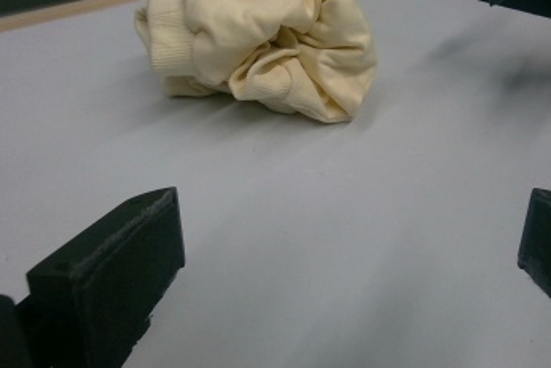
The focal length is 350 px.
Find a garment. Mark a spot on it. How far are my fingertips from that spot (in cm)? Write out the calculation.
Where the fingertips would meet: at (349, 200), depth ≈ 11.4 cm
Garment: at (257, 61), depth ≈ 22.9 cm
Ahead = object depth - fingertip depth = 22.9 - 11.4 = 11.5 cm
Right of the fingertips ≈ -5.1 cm
Down from the fingertips ≈ -8.4 cm
Straight-line distance = sqrt(ahead^2 + right^2 + down^2) = sqrt(11.5^2 + (-5.1)^2 + (-8.4)^2) = 15.1 cm
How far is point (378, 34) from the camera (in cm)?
38.6
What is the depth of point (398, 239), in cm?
19.2
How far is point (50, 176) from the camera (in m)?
0.20
